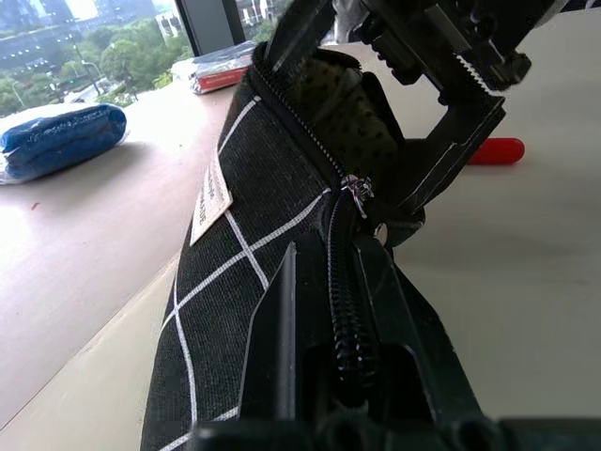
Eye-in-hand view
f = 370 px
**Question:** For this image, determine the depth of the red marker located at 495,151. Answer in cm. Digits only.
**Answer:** 24

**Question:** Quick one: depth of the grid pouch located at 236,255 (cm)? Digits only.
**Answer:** 13

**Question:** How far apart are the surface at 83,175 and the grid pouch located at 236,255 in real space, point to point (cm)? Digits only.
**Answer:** 38

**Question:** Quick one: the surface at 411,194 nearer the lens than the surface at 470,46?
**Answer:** nope

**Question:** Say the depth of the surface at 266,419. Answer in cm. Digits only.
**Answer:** 5

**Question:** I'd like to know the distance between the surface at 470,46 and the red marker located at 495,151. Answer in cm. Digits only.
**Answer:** 15

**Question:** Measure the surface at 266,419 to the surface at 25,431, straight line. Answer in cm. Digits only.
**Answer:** 18

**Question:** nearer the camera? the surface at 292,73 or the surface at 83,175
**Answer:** surface at 292,73

